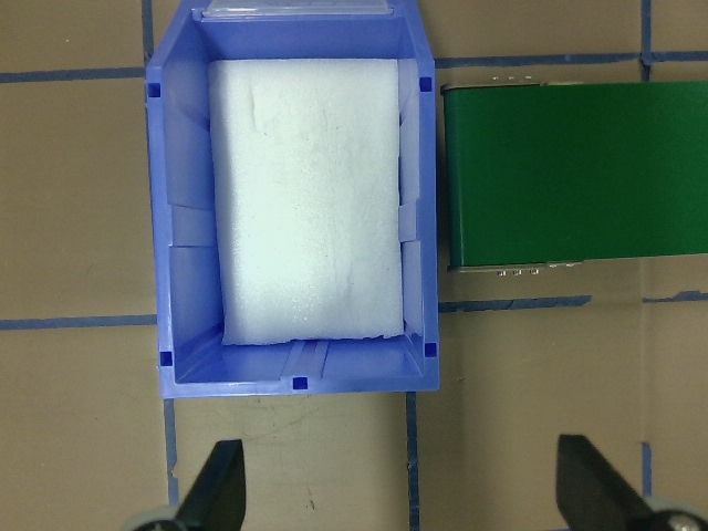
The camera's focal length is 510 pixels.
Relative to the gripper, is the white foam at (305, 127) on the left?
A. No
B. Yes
B
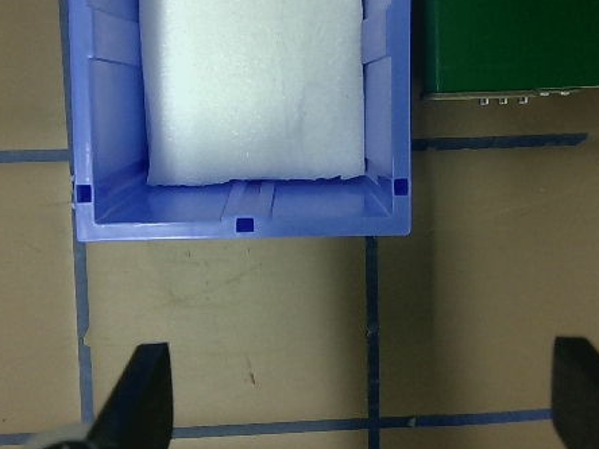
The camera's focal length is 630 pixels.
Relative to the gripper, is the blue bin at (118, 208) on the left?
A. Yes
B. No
A
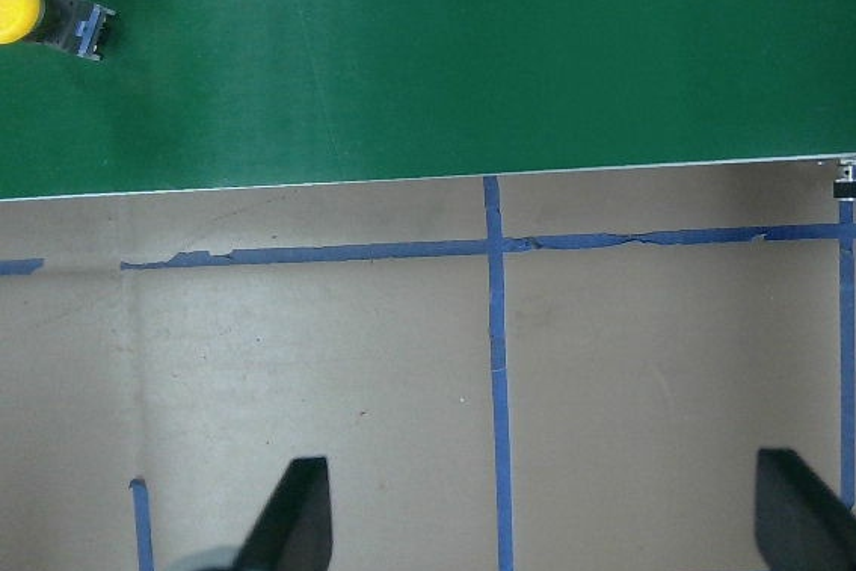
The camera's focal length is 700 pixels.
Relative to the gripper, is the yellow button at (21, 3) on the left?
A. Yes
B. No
A
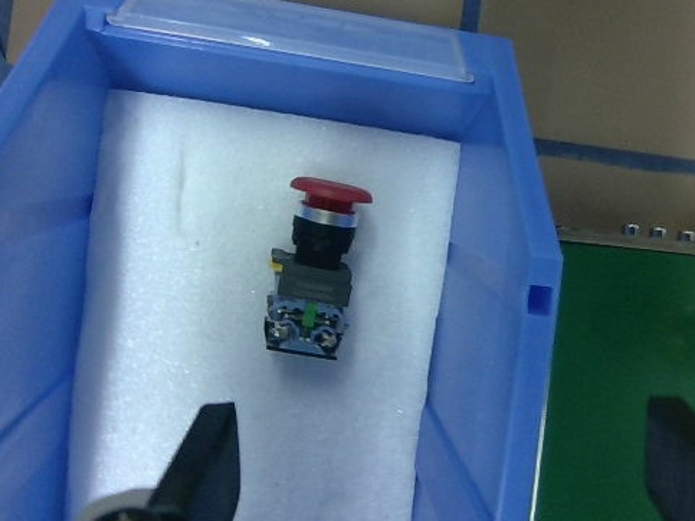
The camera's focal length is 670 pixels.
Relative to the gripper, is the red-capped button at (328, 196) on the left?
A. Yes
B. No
A
